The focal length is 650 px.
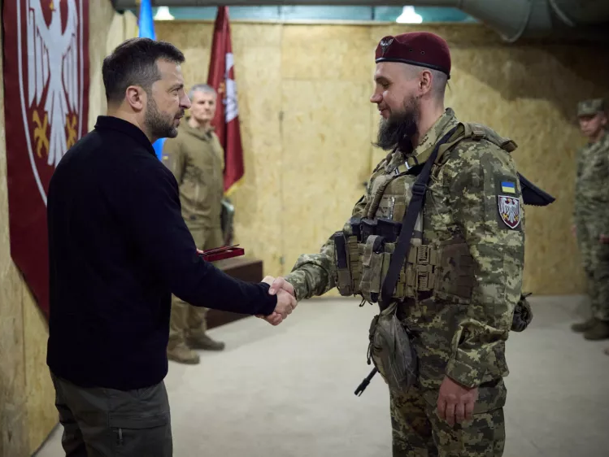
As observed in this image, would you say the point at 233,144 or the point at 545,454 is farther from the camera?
the point at 233,144

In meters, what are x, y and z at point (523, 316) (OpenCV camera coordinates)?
(0.62, 0.25, 1.88)

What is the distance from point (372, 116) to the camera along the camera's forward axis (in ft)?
20.5

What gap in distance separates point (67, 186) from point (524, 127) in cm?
559

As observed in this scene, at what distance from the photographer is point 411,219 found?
1.87 meters

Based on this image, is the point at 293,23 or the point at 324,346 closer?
the point at 324,346

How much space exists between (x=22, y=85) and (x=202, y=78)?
3417 mm

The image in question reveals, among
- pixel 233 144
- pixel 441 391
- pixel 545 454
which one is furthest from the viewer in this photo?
pixel 233 144

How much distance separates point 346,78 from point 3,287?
4292mm

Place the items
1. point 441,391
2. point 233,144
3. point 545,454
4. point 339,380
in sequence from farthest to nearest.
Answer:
point 233,144 > point 339,380 > point 545,454 > point 441,391

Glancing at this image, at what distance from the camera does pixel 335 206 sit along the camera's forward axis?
635 centimetres

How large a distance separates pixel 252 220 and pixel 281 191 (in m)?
0.40

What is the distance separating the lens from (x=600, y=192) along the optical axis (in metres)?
5.07

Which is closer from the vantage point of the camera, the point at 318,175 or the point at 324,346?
the point at 324,346

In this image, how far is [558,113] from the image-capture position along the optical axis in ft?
21.1

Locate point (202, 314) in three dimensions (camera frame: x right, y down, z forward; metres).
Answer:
(-0.76, 0.63, 4.75)

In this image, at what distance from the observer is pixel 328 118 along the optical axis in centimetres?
621

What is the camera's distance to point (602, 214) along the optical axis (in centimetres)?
509

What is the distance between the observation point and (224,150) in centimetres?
579

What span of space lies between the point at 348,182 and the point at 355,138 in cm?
43

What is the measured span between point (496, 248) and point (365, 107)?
183 inches

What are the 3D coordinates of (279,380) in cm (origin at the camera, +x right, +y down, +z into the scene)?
(-16, 95, 406)

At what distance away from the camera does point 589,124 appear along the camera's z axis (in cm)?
517
